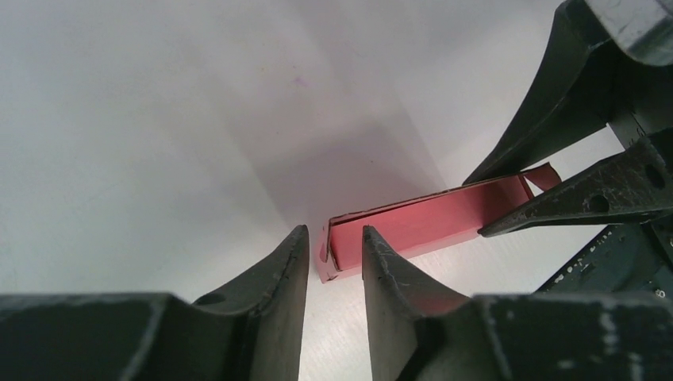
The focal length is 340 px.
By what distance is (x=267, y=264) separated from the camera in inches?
3.88

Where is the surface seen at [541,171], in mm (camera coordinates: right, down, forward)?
(114, -12, 190)

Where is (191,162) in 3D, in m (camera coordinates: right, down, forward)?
(-0.103, -0.021, 0.238)

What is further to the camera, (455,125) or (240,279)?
(455,125)

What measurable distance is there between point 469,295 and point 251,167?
205 millimetres

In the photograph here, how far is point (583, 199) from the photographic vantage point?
0.451ft

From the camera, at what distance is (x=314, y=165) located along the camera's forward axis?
0.260 m

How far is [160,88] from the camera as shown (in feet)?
0.779

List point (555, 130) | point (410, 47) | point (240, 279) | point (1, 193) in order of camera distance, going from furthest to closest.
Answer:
point (410, 47), point (1, 193), point (555, 130), point (240, 279)

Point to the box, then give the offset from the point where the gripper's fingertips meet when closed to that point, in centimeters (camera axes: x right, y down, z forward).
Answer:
(429, 225), offset (5.2, 0.0, 3.7)

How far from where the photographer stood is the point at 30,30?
22.1 centimetres

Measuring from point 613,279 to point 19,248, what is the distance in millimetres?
474

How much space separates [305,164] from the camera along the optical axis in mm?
259

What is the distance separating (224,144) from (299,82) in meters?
0.075

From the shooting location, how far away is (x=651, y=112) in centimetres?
12.0

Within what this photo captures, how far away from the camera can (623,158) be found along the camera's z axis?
11.3cm

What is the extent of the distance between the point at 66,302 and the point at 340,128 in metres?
0.245

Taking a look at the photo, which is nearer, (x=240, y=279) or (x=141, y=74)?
(x=240, y=279)
